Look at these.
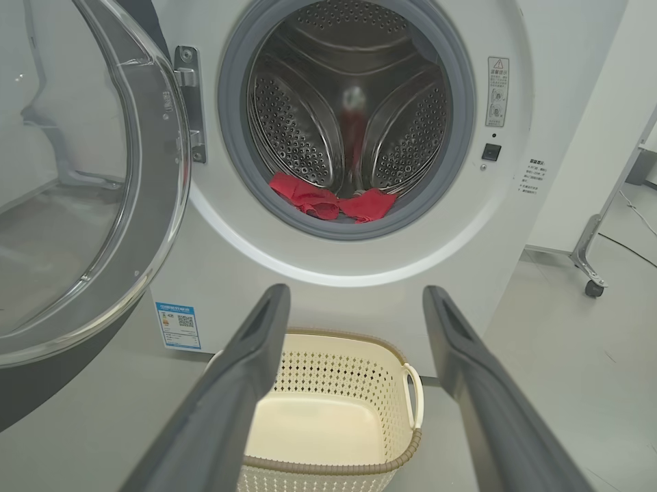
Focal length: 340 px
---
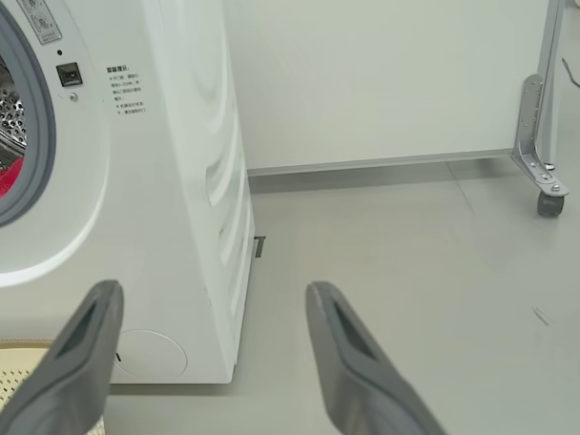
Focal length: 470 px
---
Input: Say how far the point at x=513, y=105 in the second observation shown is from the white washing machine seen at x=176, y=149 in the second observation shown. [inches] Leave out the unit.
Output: 27.2
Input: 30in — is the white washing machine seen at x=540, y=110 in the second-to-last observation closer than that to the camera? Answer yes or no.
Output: Yes
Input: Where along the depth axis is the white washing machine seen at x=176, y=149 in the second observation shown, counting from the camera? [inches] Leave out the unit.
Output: 17.2
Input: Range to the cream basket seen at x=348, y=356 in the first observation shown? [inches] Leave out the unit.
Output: 19.1
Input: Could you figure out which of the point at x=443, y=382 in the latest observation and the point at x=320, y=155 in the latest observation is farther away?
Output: point at x=320, y=155 in the latest observation
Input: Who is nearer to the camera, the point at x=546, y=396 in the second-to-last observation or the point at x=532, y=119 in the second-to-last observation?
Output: point at x=532, y=119 in the second-to-last observation
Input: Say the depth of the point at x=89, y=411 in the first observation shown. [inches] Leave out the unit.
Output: 18.1
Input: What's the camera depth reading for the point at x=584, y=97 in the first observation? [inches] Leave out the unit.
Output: 13.0
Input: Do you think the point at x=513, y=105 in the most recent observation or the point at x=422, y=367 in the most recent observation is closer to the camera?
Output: point at x=422, y=367 in the most recent observation
